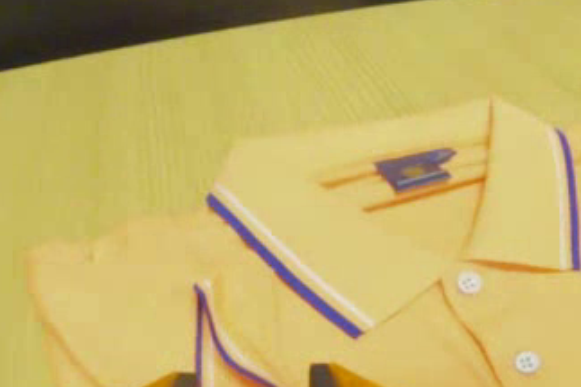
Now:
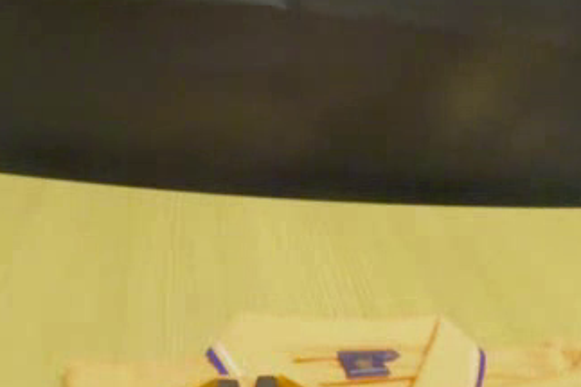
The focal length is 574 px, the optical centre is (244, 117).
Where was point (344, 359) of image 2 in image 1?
[386, 170]
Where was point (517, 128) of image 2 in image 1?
out of view
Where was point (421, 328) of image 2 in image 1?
[473, 116]
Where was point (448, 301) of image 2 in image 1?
[497, 82]
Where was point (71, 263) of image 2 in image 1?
[37, 143]
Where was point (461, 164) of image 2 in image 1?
out of view
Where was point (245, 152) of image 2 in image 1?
out of view
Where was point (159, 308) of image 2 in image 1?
[146, 164]
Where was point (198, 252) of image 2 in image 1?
[184, 97]
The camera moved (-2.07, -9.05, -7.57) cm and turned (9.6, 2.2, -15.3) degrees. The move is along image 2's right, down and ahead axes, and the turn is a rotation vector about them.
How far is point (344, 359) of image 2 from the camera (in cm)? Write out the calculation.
In image 1: (386, 170)
Lens distortion: too large to triangulate
Estimated depth ≈ 35.0 cm
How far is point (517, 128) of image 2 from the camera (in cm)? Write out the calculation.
In image 1: out of view, so can't triangulate
Estimated depth ≈ 59.2 cm
